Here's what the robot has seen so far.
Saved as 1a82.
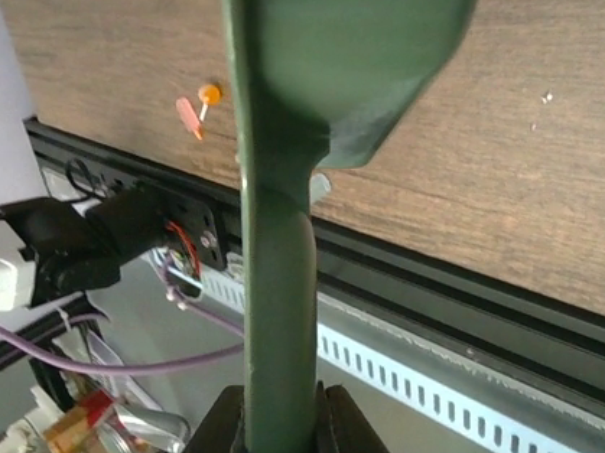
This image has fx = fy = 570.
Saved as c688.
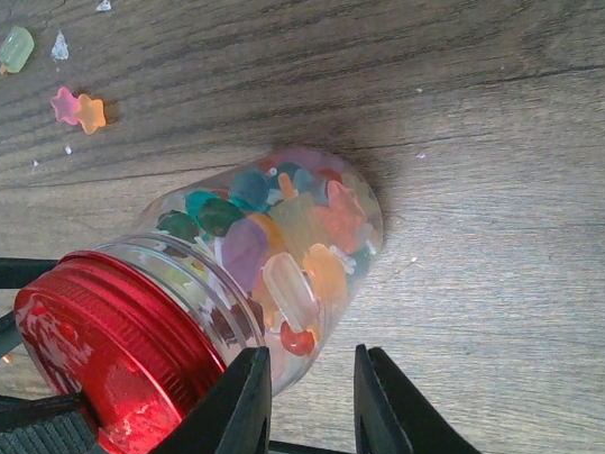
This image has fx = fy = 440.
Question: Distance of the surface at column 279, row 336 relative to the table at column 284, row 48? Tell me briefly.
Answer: Close to 0.138 m.

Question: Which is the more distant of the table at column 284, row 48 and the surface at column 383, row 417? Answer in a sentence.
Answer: The farther one is the table at column 284, row 48.

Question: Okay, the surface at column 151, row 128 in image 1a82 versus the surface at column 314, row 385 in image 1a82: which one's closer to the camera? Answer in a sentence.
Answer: It looks like the surface at column 314, row 385 in image 1a82 is nearer.

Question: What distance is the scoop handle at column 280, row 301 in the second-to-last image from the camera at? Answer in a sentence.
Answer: It's roughly 0.076 m from the lens.

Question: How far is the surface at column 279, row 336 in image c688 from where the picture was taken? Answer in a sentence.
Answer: The depth is 0.119 m.

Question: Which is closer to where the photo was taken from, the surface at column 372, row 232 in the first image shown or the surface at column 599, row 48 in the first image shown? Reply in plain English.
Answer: The surface at column 599, row 48 in the first image shown, by the look of it.

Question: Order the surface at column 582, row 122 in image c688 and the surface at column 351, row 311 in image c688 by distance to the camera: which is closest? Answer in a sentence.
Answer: The surface at column 582, row 122 in image c688 is closer to the camera.

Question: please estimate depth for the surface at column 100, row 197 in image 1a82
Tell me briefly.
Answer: Close to 0.592 m.

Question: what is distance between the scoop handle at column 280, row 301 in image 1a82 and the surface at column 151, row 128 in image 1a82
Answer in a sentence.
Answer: I'd say 0.450 m.

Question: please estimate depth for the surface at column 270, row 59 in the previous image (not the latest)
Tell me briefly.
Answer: About 0.070 m.

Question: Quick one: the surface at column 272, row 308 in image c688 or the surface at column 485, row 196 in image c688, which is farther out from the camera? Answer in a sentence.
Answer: I think the surface at column 485, row 196 in image c688.

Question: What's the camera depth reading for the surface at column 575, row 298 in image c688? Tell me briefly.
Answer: Roughly 0.186 m.

